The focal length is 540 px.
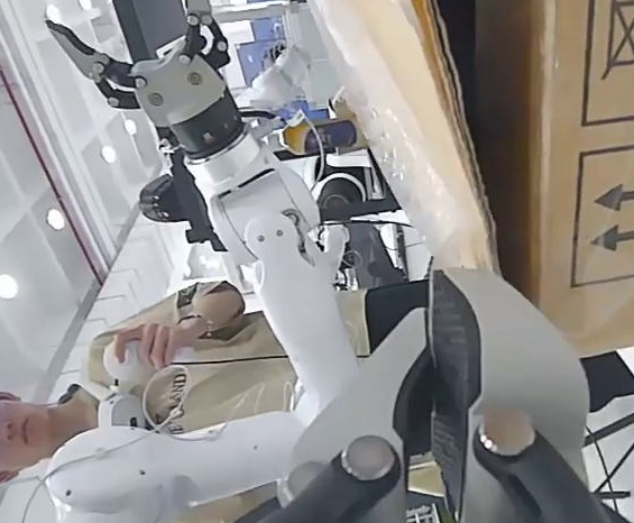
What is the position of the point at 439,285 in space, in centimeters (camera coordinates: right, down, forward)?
(2.6, 0.6, 11.8)

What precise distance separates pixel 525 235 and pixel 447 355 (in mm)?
34

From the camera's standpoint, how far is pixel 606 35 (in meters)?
0.091

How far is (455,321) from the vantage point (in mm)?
107

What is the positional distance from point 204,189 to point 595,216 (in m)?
0.498

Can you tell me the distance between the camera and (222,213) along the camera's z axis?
22.87 inches

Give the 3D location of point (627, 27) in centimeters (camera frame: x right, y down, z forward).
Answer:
(5.6, -4.3, 9.0)

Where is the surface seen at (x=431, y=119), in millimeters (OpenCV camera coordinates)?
(25, -31, 119)

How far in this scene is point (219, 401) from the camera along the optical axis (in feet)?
3.398

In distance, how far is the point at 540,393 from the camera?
3.50 inches

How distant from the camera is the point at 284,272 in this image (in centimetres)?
57.7

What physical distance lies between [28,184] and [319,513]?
20.661 ft

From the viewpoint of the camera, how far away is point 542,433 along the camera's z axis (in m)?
0.086

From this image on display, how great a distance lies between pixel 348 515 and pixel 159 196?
73.92 inches

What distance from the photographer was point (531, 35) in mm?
97

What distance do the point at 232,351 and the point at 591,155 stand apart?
40.75 inches

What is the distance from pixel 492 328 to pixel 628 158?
4.7cm

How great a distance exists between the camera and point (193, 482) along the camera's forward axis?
0.629m
